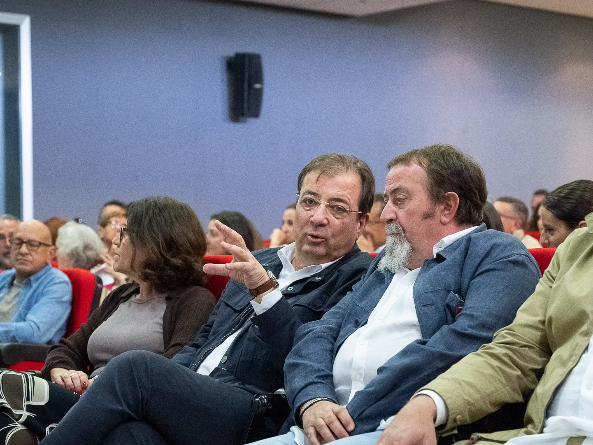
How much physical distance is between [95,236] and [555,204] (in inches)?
106

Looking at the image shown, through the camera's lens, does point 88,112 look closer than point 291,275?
No

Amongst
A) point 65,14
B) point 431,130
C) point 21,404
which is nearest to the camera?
point 21,404

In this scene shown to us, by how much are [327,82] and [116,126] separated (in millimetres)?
2112

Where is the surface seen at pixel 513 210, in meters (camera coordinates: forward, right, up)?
(5.51, 1.45, 0.08)

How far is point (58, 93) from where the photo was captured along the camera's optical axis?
6950 millimetres

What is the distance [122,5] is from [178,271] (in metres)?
5.16

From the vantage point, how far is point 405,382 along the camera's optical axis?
1.74m

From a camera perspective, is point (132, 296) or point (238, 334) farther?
point (132, 296)

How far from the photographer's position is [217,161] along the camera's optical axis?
7.55 meters

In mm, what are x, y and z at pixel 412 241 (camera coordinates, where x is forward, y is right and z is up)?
(2014, 283, -47)

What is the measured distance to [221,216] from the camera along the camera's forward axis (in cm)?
478

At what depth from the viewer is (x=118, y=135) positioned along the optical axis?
23.5ft

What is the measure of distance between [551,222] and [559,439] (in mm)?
1534

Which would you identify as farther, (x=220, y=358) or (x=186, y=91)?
(x=186, y=91)

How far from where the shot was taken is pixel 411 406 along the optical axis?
5.14 feet

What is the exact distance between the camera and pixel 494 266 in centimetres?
183

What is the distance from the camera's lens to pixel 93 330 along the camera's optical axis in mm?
2666

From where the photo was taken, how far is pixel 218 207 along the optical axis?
7529 millimetres

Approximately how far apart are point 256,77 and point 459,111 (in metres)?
2.39

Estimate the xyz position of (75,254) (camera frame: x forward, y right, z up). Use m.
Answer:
(4.62, -1.22, -0.18)

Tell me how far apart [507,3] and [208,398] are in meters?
7.80

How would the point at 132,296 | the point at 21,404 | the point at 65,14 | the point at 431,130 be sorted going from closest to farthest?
the point at 21,404, the point at 132,296, the point at 65,14, the point at 431,130
